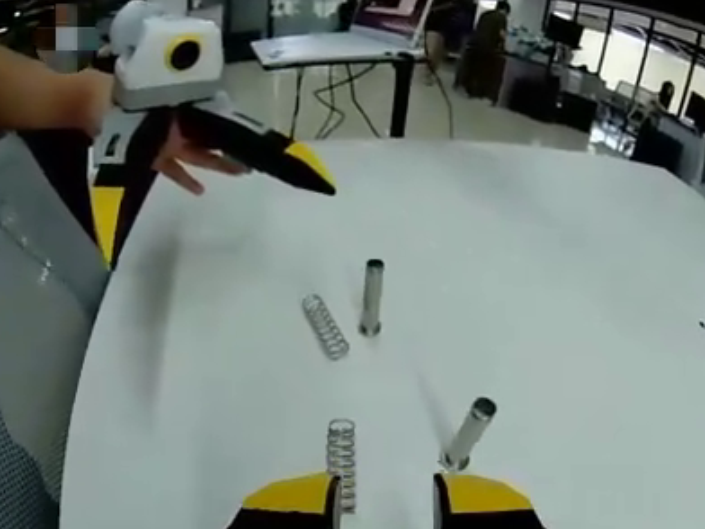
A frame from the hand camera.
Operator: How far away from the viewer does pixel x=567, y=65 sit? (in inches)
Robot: It's about 160.5 inches away.
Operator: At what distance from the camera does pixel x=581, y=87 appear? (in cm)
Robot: I'd say 415.2 centimeters.
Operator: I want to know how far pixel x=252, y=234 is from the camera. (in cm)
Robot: Approximately 36.6 centimeters.
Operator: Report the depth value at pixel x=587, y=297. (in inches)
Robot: Somewhere near 12.4 inches.
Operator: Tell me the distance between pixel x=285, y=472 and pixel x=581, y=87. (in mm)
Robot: My estimate is 5704 millimeters.
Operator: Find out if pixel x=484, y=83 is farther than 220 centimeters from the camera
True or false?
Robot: true
